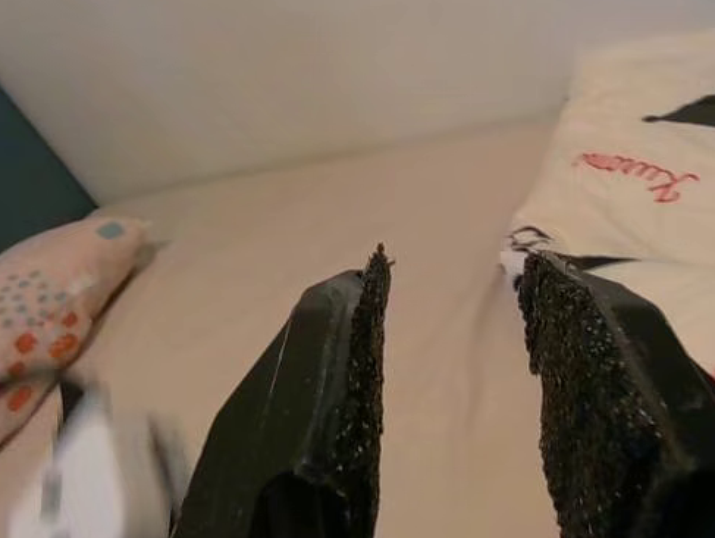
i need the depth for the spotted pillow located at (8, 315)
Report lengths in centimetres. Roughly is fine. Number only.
92

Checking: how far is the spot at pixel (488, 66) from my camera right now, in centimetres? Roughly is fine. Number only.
88

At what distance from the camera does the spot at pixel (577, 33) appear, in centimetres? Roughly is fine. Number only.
80

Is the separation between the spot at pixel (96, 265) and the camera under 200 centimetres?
Yep

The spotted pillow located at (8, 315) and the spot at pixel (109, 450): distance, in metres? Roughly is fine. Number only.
0.89

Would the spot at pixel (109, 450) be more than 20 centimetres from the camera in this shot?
Nope

